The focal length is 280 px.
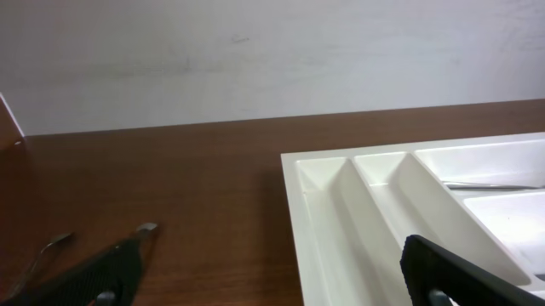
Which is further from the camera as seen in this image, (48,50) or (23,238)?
(48,50)

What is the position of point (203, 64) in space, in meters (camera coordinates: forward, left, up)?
(0.550, 0.139, 0.179)

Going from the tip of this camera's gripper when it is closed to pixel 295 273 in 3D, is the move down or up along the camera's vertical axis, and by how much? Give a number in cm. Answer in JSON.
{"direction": "down", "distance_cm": 8.6}

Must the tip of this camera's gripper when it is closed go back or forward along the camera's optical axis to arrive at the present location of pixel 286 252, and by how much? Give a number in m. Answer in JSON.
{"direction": "forward", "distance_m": 0.204}

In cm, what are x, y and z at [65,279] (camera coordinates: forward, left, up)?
(6.5, 4.9, -3.0)

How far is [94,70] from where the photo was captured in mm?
545

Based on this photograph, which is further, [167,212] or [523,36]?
[523,36]

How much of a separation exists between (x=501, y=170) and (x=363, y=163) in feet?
0.674

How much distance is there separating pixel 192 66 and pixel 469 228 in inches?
20.37

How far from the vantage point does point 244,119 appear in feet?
2.004

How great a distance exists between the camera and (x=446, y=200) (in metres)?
0.300

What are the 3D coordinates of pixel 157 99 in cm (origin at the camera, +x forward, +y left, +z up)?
(57.8, 24.5, 11.3)

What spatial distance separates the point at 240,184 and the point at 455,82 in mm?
519

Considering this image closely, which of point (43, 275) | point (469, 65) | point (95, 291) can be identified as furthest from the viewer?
point (469, 65)

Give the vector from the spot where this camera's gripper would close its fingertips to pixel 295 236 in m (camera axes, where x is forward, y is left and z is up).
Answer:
(0.157, -0.020, -0.042)

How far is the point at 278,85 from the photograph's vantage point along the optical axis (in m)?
0.578

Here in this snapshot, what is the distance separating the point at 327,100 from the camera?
600 millimetres

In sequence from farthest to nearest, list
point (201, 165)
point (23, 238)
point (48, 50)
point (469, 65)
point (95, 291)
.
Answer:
point (469, 65) → point (48, 50) → point (201, 165) → point (23, 238) → point (95, 291)

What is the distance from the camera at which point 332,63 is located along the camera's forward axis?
56.3cm

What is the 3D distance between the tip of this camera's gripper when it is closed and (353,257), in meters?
0.226

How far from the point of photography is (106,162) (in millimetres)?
484

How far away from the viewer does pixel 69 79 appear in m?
0.550

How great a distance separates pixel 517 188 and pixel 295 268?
31.8cm

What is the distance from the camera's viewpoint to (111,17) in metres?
0.505

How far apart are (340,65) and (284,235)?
15.38 inches

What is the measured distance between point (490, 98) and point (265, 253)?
0.633 meters
